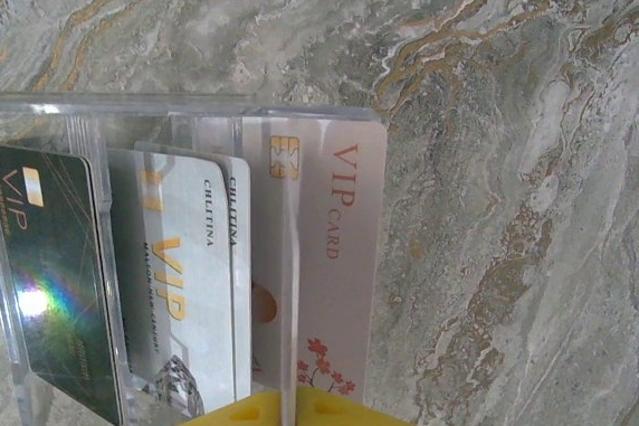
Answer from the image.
Relative to the end effector, the credit card at pixel (41, 189) falls on the left.
In the camera picture, the jaws need to travel toward the credit card at pixel (41, 189) by going up.
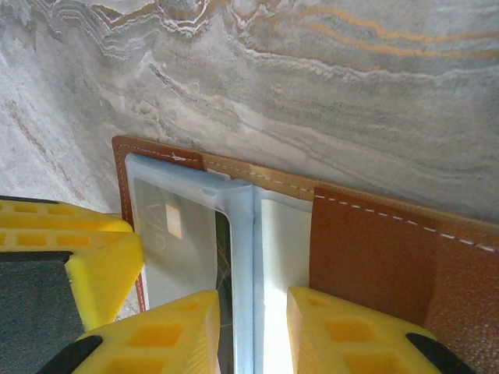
Relative to the end effector, the brown card holder at pixel (418, 264) falls on the right.
In the camera picture, the jaws need to travel toward the brown card holder at pixel (418, 264) by going up.
